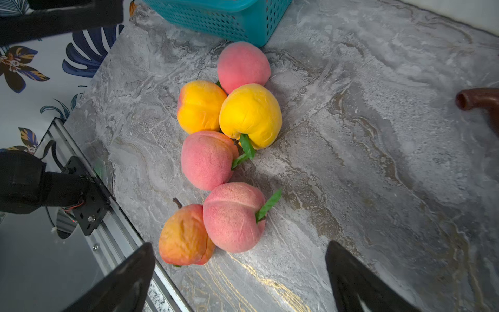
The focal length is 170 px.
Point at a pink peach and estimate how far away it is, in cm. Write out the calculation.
Position in the image: (210, 152)
Edges: (198, 188), (216, 132)
Size in pixels = √((216 - 198)² + (188 - 132)²) = 59 px
Physical size ≈ 7.2 cm
Distance = focal length × physical size / size in pixels = 170 × 7.2 / 59 = 20.7 cm
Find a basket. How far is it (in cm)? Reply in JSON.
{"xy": [234, 20], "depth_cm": 25.5}
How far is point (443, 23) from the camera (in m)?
0.214
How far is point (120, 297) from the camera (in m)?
0.069
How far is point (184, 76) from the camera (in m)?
0.366
